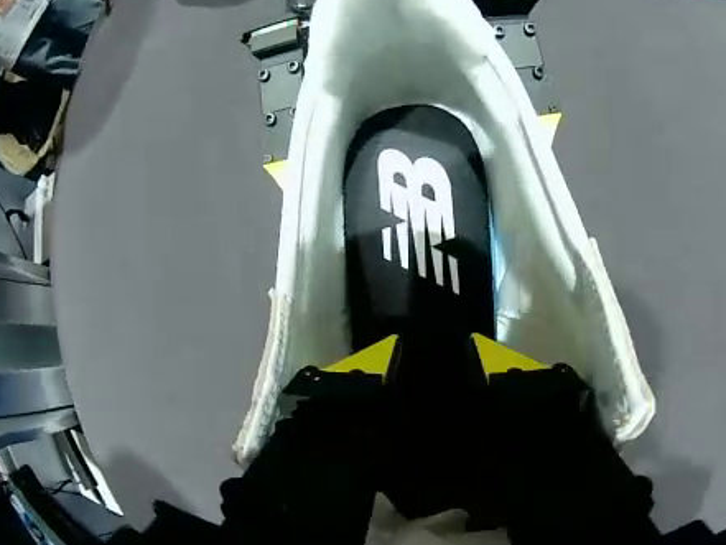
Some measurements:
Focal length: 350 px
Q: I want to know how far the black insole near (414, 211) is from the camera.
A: about 132 mm
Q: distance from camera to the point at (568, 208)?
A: about 74 mm
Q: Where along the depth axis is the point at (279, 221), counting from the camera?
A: about 190 mm
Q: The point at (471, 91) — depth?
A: about 94 mm
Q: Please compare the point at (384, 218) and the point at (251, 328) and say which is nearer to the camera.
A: the point at (384, 218)
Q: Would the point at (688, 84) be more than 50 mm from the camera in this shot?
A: yes
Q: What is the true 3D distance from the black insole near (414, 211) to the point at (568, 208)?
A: about 66 mm
